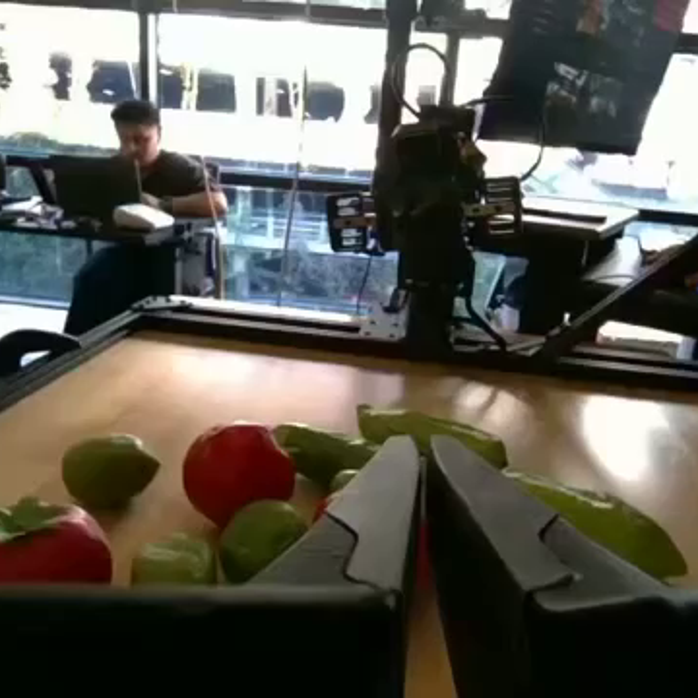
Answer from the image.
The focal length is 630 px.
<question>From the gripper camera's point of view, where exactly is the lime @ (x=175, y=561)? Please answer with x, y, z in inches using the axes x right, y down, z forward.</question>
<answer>(-3.7, 4.0, 12.3)</answer>
